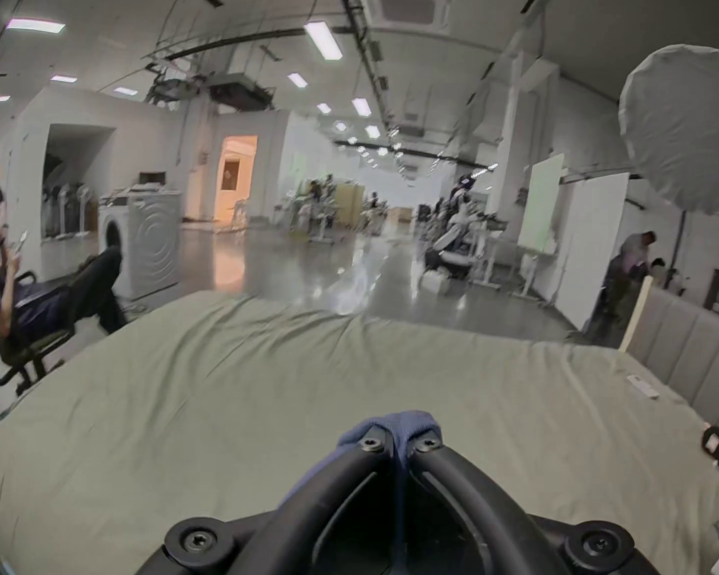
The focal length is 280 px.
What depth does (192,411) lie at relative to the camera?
0.471 meters

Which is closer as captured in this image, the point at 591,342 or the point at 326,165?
the point at 591,342

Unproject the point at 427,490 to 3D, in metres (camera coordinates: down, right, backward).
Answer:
(0.062, 0.019, -0.070)

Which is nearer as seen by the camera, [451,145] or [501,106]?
[501,106]

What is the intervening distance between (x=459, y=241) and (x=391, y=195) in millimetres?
3602

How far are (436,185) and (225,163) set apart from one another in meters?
5.588

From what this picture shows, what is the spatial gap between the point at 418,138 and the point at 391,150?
3.194 feet

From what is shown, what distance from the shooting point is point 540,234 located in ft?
11.074

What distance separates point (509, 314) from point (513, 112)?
4.752 meters

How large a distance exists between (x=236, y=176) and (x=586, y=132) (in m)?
8.860

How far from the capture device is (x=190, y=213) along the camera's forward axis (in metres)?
6.294

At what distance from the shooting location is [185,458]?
0.366 metres

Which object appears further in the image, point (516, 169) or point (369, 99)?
point (369, 99)

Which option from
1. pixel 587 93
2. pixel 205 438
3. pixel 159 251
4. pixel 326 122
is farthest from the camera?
pixel 326 122

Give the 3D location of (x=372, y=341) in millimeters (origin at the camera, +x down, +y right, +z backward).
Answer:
(168, 40, -865)

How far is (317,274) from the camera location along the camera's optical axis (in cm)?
354.6

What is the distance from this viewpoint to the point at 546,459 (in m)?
0.416

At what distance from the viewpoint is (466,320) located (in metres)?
2.515

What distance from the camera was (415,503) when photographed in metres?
0.076

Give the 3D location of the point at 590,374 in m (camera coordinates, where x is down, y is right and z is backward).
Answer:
(0.302, 0.802, -0.738)

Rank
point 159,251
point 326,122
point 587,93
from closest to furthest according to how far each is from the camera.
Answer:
point 159,251
point 587,93
point 326,122

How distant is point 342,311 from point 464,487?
2.451m

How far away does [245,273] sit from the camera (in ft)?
10.701
